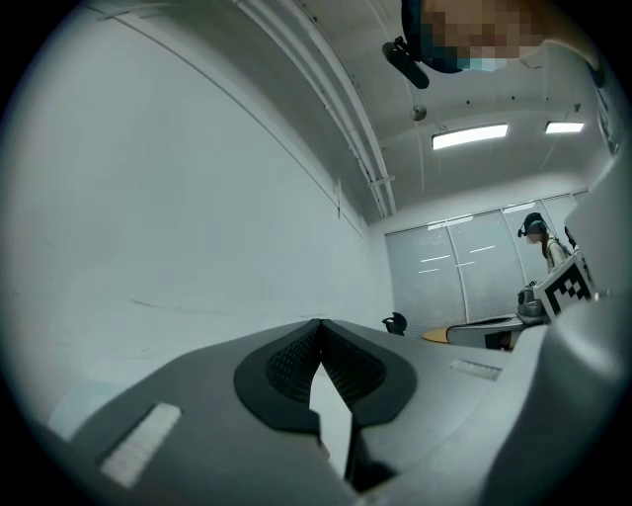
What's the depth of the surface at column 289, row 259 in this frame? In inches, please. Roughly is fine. About 31 in.
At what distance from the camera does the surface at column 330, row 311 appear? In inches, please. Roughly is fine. About 40 in.
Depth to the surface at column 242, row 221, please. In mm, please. About 583 mm.
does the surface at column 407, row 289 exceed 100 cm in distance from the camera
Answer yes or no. Yes.
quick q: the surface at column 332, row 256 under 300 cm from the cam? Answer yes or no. Yes.
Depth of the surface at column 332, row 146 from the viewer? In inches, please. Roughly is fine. About 72 in.
